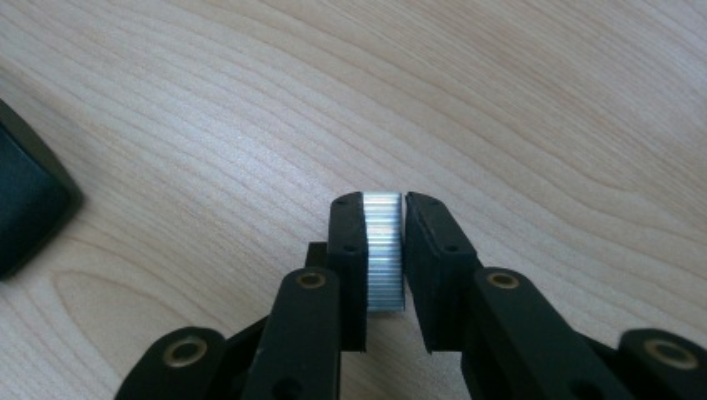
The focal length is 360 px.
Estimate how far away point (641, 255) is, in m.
0.120
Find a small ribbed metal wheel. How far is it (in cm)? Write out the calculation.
Position in the image: (384, 254)
Endpoints: (382, 192), (384, 310)
Apparent size = sqrt((384 - 382)^2 + (310 - 192)^2) = 118 px
Physical size: about 3.1 cm
Distance = focal length * physical size / apparent size = 360 * 3.1 / 118 = 9.5 cm
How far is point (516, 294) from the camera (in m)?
0.065
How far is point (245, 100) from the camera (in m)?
0.130
